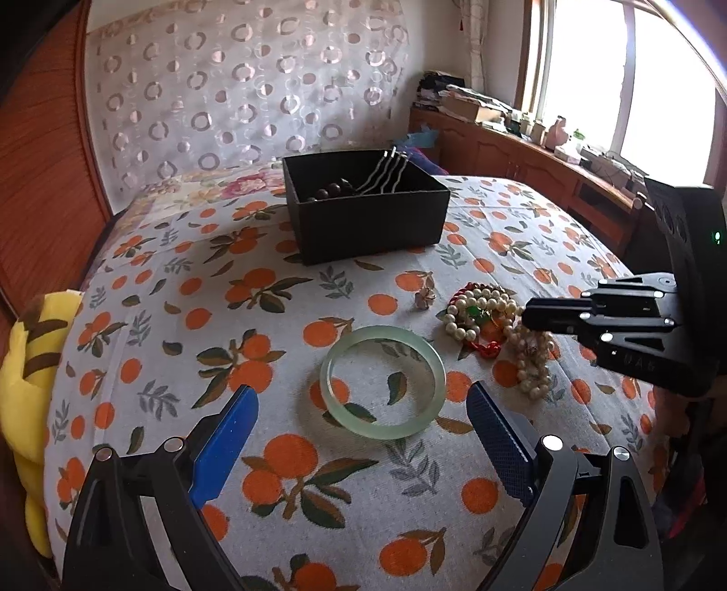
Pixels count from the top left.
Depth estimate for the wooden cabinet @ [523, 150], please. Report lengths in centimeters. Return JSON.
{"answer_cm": 114.1}
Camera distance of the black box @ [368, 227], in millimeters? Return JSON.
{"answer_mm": 214}
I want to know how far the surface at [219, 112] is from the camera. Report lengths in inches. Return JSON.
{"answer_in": 53.8}
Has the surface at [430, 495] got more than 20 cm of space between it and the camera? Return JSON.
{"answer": false}
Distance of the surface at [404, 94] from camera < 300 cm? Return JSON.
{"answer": true}
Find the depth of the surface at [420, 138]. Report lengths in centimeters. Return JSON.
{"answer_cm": 163.7}
